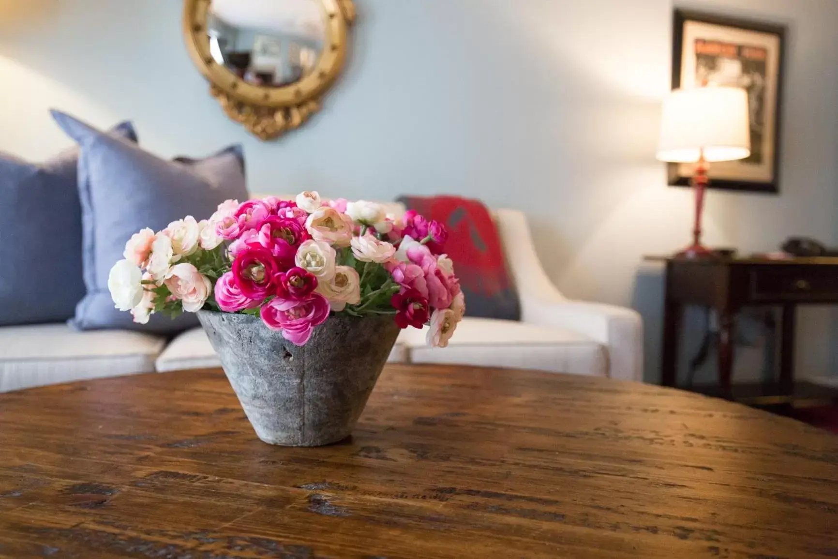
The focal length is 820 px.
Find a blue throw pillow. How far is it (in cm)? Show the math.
Pixel: (138, 206)
Opposite edges: (84, 328), (162, 159)
Size in the image = sqrt((162 - 84)^2 + (328 - 159)^2) = 186 px
True size: about 41.2 cm
Depth = focal length * true size / size in the image = 820 * 41.2 / 186 = 181.6 cm
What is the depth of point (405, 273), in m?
1.025
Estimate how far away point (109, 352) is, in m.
1.591
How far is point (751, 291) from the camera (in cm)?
232.3
